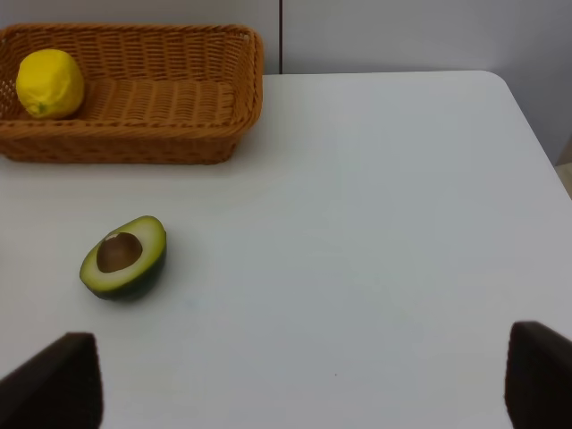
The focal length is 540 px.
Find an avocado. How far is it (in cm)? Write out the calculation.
Location: (121, 267)
Edges: (94, 293), (163, 229)
Size in pixels = √((163 - 94)² + (293 - 229)²) = 94 px
True size ≈ 7.7 cm
Depth = focal length × true size / size in pixels = 540 × 7.7 / 94 = 44.2 cm
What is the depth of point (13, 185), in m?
0.536
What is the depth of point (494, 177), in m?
0.567
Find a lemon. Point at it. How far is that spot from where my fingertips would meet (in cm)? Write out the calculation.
Where the fingertips would meet: pixel (299, 350), depth ≈ 12.0 cm
Lemon: pixel (50, 79), depth ≈ 57.1 cm
Forward = object depth - fingertip depth = 57.1 - 12.0 = 45.1 cm
Right of the fingertips ≈ -24.9 cm
Down from the fingertips ≈ -17.0 cm
Distance = √(forward² + right² + down²) = √(45.1² + (-24.9)² + (-17.0)²) = 54.2 cm
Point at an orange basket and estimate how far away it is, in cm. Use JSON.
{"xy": [173, 91], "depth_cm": 65.8}
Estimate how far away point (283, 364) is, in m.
0.414
